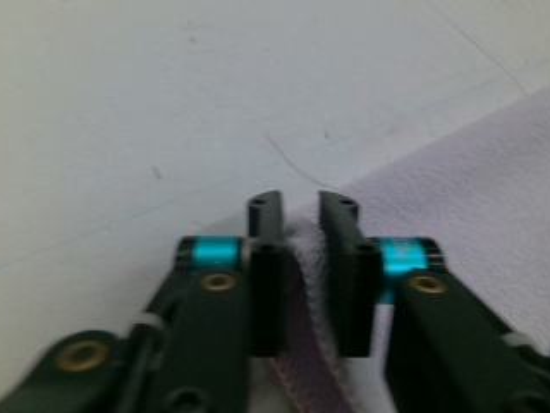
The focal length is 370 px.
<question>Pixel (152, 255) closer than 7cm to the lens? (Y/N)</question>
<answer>N</answer>
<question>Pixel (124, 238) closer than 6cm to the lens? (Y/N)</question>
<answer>N</answer>
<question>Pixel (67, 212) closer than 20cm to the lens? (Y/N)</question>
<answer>Y</answer>
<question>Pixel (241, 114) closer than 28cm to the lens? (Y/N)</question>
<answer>Y</answer>
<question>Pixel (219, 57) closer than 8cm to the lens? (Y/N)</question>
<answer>N</answer>
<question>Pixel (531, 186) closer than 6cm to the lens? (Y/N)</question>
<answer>N</answer>
